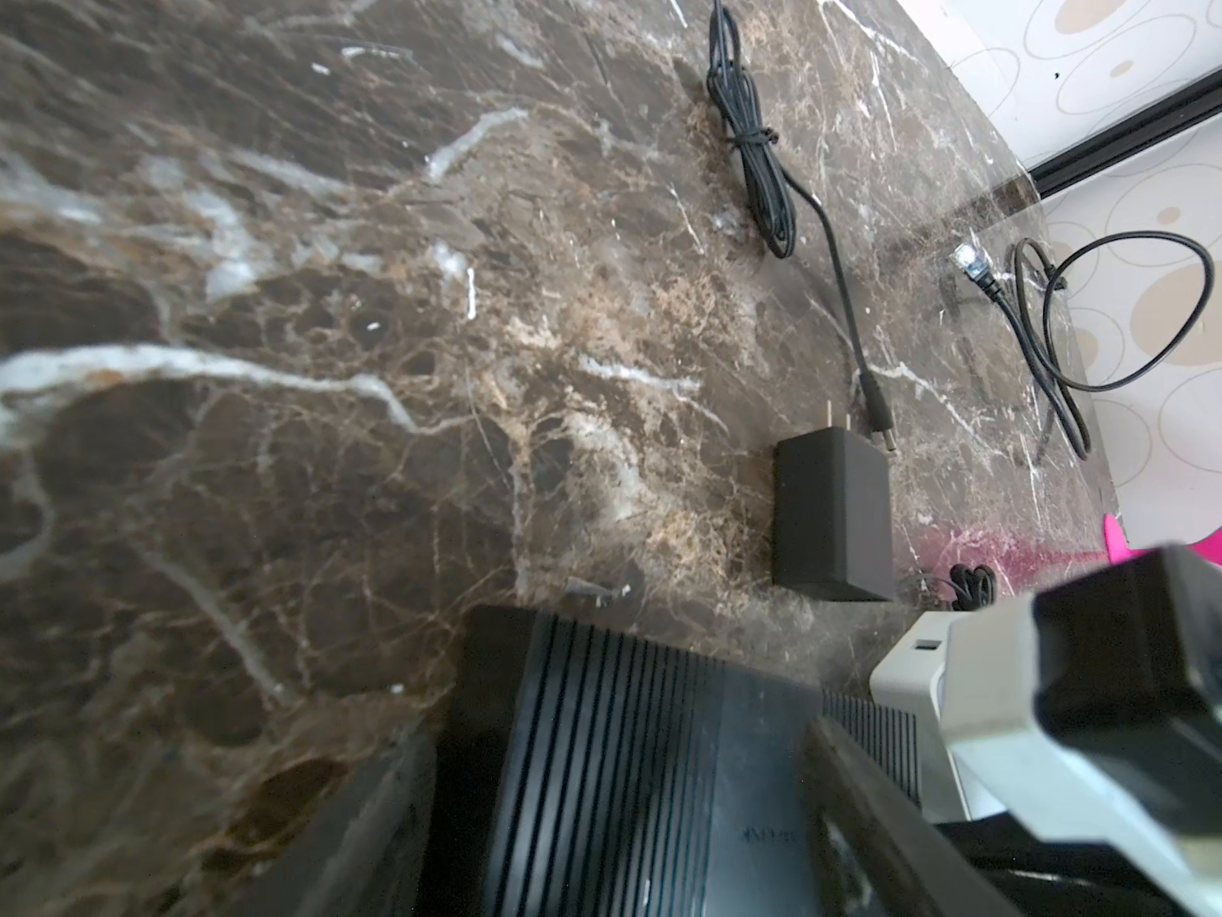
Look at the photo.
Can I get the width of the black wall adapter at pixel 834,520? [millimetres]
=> I'd say 39 millimeters.
